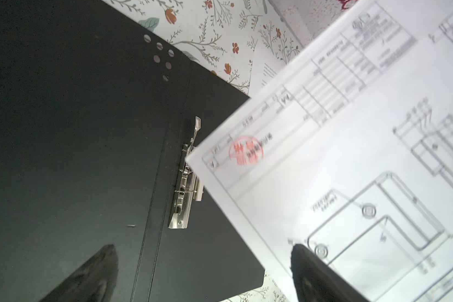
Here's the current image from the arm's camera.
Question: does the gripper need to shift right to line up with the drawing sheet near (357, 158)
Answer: Yes

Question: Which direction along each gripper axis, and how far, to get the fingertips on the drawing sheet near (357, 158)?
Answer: 10.1 cm to the right, 2.9 cm up, 4.3 cm forward

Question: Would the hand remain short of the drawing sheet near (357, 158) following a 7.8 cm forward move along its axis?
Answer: No

